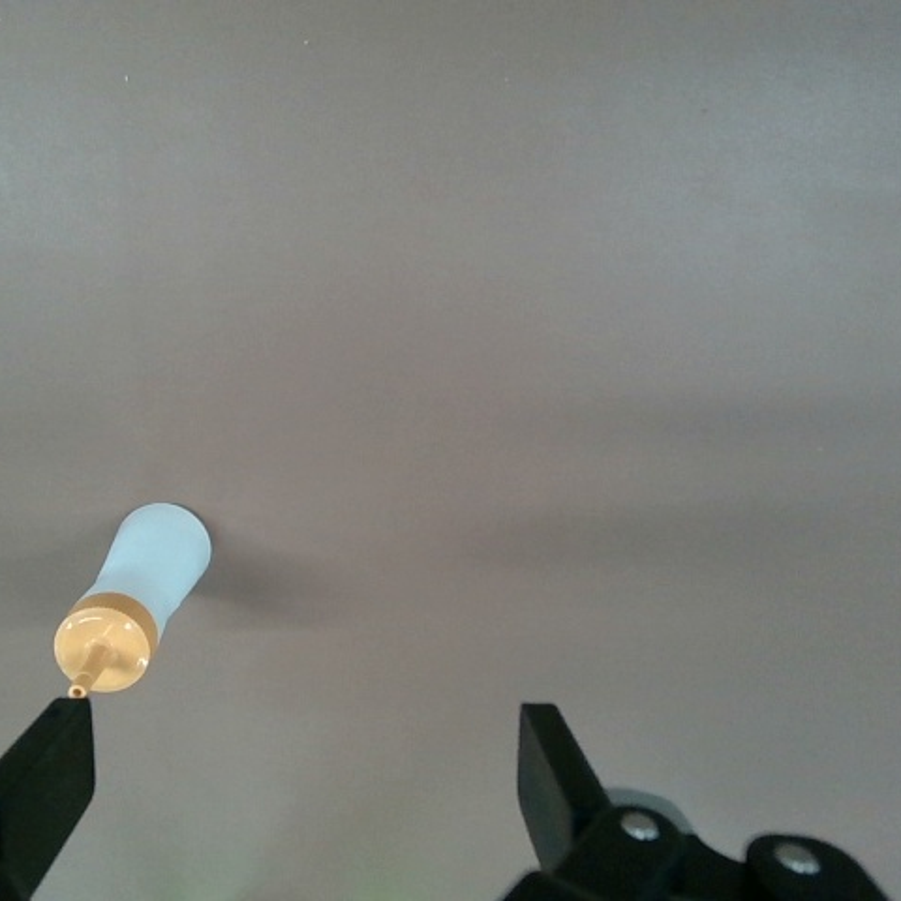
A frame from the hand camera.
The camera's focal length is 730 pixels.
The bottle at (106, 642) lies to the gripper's left.
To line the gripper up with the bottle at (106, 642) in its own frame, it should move 4.9 inches left and 2.7 inches down.
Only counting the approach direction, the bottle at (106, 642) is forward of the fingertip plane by 8.9 inches.
